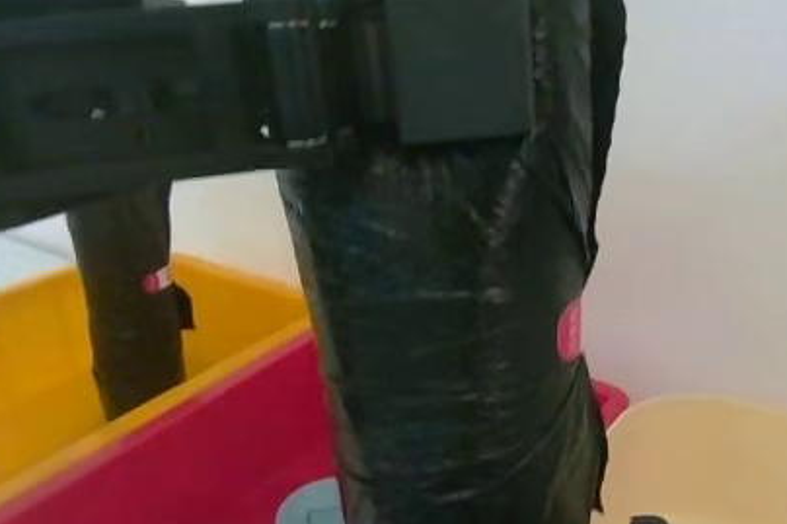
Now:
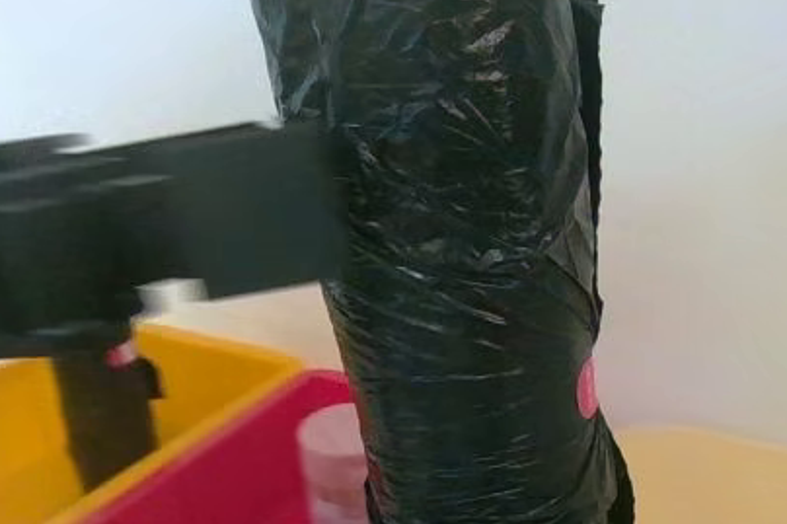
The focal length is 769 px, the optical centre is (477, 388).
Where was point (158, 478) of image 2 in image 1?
[193, 405]
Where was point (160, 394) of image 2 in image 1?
[192, 325]
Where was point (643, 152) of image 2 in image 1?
[712, 110]
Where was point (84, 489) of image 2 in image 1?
[112, 414]
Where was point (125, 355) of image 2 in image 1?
[160, 281]
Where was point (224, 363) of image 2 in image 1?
[259, 297]
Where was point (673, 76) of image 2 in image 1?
[752, 31]
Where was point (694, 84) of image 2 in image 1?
[774, 40]
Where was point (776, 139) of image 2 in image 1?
out of view
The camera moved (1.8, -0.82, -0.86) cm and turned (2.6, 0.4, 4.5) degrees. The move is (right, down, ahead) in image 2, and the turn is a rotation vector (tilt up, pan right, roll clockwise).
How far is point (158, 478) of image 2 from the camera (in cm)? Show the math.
Match in image 1: (193, 405)
Lens distortion: small
Without the rotation = (193, 405) rotated by (-2.6, -0.4, -4.5) degrees = (190, 463)
Shift in x = 190 − 158 = 32 px
Pixels from centre = 190 − 477 = -287 px
Depth = (focal length × move right − pixels from centre × move ahead) ÷ shift = (769 × 1.8 − (-287) × (-0.86)) ÷ 32 = (1384.2 − 246.82) ÷ 32 = 1137.38 ÷ 32 = 35.5 cm
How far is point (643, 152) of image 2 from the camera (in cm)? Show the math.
Match in image 1: (712, 110)
Lens distortion: small
Without the rotation = (712, 110) rotated by (-2.6, -0.4, -4.5) degrees = (682, 132)
Shift in x = 682 − 643 = 39 px
Pixels from centre = 682 − 477 = 205 px
Depth = (focal length × move right − pixels from centre × move ahead) ÷ shift = (769 × 1.8 − 205 × (-0.86)) ÷ 39 = (1384.2 − (-176.3)) ÷ 39 = 1560.5 ÷ 39 = 40.0 cm
